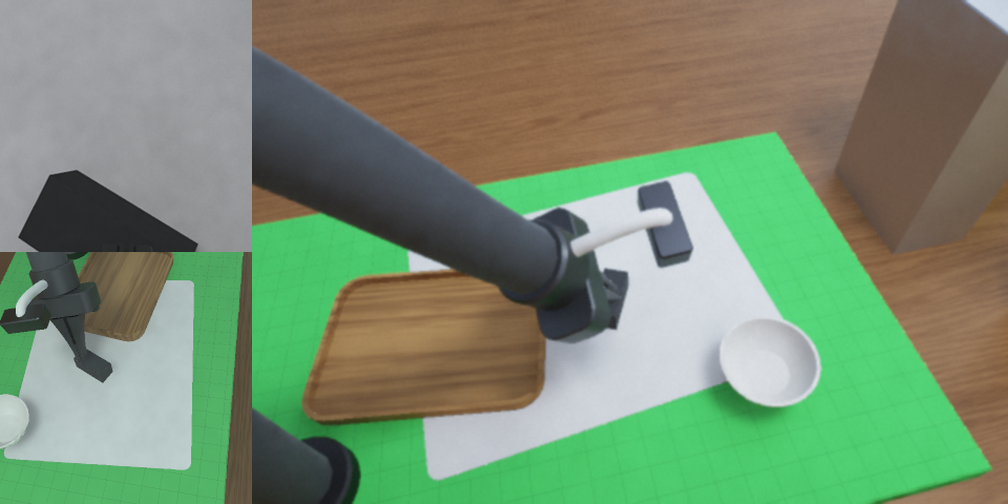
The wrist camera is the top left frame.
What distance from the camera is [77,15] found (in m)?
0.192

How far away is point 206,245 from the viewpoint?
17.2cm

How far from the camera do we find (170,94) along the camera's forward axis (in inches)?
7.03

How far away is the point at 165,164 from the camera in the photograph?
0.178m

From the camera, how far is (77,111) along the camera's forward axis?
190 millimetres

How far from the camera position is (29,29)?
199 millimetres

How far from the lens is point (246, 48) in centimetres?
17.0

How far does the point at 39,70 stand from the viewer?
19.6cm

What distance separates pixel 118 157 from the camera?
0.604 feet
